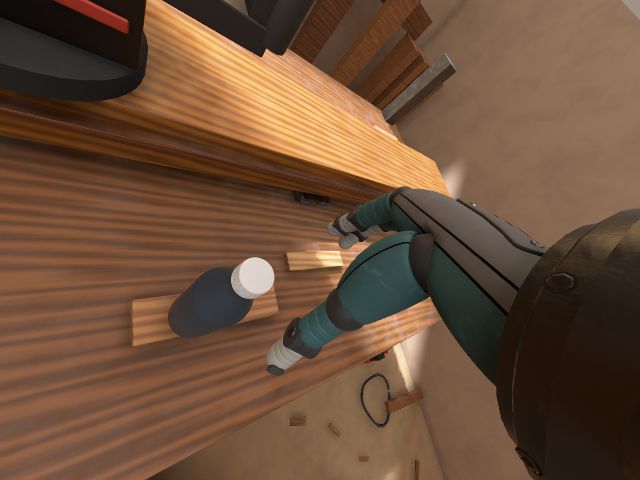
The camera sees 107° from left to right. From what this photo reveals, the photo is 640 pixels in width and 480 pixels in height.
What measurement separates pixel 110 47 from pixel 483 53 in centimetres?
198.3

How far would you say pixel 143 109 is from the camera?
25.8 centimetres

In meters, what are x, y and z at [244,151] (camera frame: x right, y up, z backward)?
(-0.112, 0.131, -0.352)

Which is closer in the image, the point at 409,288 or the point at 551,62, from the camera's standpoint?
the point at 409,288

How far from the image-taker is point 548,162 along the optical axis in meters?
1.24

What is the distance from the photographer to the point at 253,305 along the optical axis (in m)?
0.35

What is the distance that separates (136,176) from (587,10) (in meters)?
2.02

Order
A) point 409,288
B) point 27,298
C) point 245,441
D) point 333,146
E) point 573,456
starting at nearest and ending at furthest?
point 573,456, point 409,288, point 27,298, point 333,146, point 245,441

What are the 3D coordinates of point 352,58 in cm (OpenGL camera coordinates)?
(18.9, 105.4, -137.7)

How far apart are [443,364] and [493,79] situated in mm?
1828

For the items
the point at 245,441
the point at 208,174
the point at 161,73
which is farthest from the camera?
the point at 245,441

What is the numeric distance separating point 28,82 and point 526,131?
1830 mm

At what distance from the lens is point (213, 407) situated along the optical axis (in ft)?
0.94

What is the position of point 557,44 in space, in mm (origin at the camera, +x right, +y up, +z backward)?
(1222, 1006, -1221)

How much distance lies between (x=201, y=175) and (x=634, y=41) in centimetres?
186.9

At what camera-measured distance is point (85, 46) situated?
21.0 centimetres

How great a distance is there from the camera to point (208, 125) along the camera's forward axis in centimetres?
30.5

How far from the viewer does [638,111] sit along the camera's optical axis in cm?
103.2

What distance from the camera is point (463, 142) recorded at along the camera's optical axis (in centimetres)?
153.7

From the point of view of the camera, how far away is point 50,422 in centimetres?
21.0

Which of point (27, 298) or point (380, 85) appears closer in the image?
point (27, 298)

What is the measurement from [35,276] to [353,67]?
66.15 inches

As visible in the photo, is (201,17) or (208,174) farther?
(208,174)
